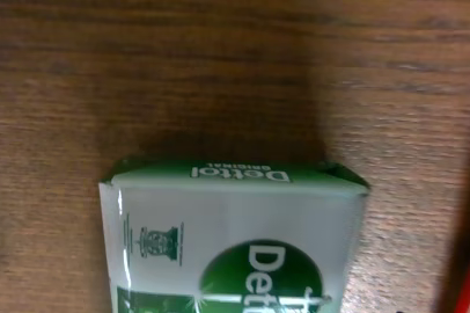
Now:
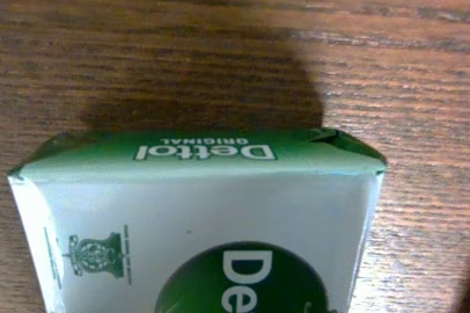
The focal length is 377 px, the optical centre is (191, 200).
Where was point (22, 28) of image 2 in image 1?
[89, 78]
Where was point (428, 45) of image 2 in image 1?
[395, 88]
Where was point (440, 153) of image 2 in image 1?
[412, 170]
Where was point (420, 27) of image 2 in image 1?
[388, 75]
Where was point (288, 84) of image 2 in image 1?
[288, 117]
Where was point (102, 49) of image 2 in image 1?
[147, 93]
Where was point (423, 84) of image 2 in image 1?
[393, 116]
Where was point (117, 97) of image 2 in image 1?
[157, 128]
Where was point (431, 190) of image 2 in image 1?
[407, 200]
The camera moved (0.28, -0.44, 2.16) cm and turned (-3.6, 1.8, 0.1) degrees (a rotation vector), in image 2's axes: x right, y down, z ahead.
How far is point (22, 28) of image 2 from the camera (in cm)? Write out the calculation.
In image 1: (89, 78)
Lens distortion: small
With the camera's turn undone = (89, 78) rotated by (3.6, -1.8, -0.1) degrees = (73, 50)
Disparity in x = 73 - 22 = 51 px
Pixels from centre = 73 - 191 = -118 px
Depth = (focal length * move right - pixels from centre * move ahead) / disparity = (377 * 0.28 - (-118) * 2.16) / 51 = (105.56 - (-254.88)) / 51 = 360.44 / 51 = 7.1 cm
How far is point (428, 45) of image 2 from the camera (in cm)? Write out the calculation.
In image 1: (395, 88)
Lens distortion: small
With the camera's turn undone = (395, 88) rotated by (3.6, -1.8, -0.1) degrees = (384, 63)
Disparity in x = 384 - 428 = -44 px
Pixels from centre = 384 - 191 = 193 px
Depth = (focal length * move right - pixels from centre * move ahead) / disparity = (377 * 0.28 - 193 * 2.16) / (-44) = (105.56 - 416.88) / (-44) = -311.32 / (-44) = 7.1 cm
